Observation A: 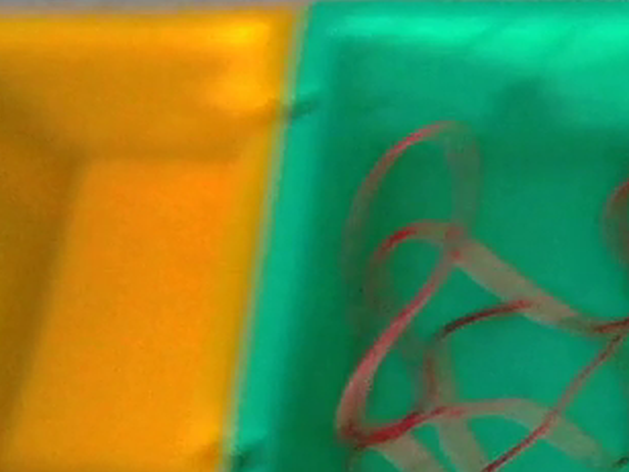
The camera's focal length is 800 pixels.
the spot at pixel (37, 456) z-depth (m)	0.277
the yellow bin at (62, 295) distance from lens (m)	0.298
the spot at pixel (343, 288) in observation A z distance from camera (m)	0.233
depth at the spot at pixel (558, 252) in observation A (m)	0.253
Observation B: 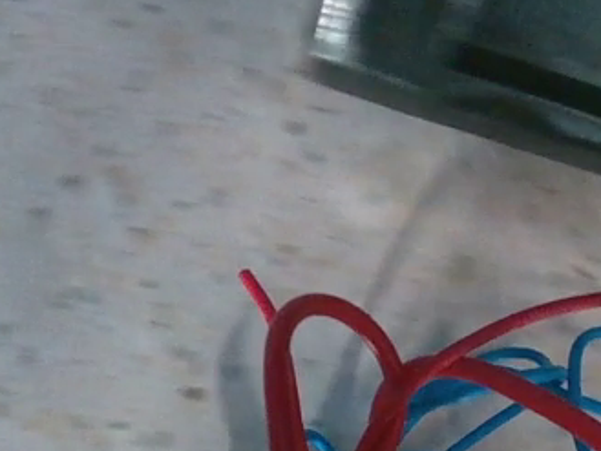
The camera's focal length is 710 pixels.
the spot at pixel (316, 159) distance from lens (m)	0.117
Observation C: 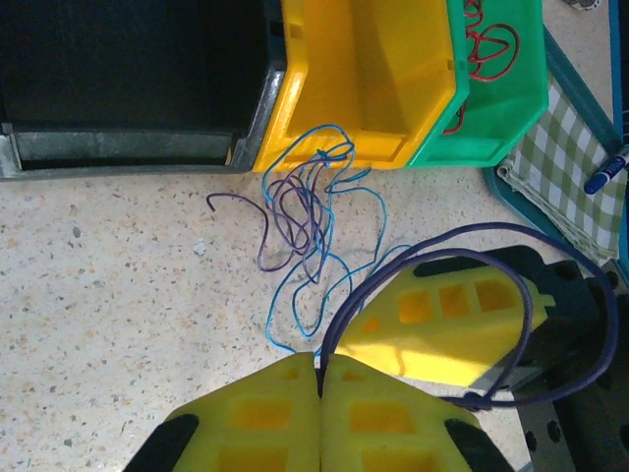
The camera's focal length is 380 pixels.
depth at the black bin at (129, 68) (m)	0.204
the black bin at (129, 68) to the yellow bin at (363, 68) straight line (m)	0.163
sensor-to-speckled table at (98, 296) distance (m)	0.197
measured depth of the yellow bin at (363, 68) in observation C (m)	0.286
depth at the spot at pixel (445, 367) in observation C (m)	0.122
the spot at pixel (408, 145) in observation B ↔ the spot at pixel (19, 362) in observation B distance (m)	0.071
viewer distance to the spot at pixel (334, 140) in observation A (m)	0.218
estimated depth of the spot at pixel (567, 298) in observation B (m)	0.118
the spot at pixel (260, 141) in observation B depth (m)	0.117
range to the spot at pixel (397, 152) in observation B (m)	0.119
